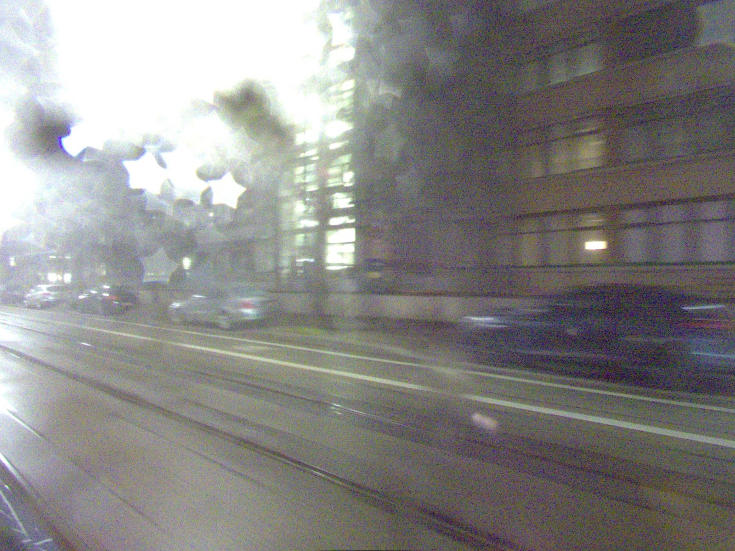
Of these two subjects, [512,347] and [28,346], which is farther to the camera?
[28,346]

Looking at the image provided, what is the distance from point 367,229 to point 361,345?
13303mm

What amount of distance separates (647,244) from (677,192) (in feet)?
7.52

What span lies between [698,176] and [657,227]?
228cm

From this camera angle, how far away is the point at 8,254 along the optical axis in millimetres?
40030

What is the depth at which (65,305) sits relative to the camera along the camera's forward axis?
27.2 meters

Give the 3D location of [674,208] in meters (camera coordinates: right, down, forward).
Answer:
(12.56, -2.66, 18.66)

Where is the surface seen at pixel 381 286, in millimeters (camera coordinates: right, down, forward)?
(605, 464, 20147)

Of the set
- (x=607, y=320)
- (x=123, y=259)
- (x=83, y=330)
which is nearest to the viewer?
(x=607, y=320)

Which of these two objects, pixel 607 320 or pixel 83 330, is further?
pixel 83 330

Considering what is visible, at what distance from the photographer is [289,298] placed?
19.9m

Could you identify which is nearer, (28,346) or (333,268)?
(28,346)

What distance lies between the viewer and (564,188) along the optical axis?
21.1 m

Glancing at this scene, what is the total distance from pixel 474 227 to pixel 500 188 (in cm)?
328

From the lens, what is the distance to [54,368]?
28.1 feet

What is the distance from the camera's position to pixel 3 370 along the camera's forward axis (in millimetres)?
8056

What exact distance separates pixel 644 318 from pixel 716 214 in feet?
48.1

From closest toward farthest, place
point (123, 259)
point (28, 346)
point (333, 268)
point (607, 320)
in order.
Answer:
point (607, 320), point (28, 346), point (333, 268), point (123, 259)

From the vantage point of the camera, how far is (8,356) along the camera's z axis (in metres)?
9.86

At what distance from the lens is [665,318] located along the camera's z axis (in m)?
6.84

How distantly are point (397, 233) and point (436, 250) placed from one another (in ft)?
11.5

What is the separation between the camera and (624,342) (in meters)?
7.10

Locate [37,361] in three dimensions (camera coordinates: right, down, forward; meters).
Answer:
(-6.57, 1.66, 9.18)
